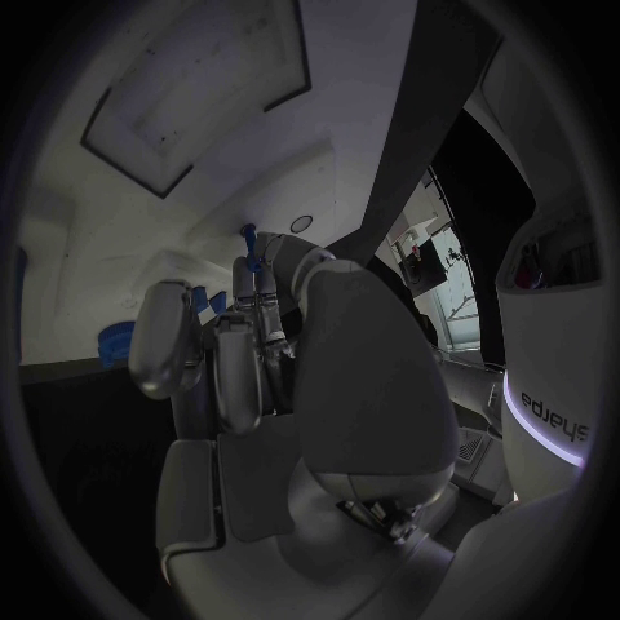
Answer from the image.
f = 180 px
Input: For the log: distance between the point at (401, 269) and the spot located at (247, 239) (metres)?
Output: 1.836
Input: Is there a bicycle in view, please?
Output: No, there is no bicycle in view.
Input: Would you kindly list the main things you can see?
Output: I can see a grey robotic hand, some blue objects, a pale surface with a dark-outlined rectangle, a white machine body with a glowing strip, and a bright area in the background.
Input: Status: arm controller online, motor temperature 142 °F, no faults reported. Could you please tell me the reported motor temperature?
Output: 142 °F
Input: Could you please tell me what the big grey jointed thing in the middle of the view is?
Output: It appears to be a robotic hand with grey segmented fingers.
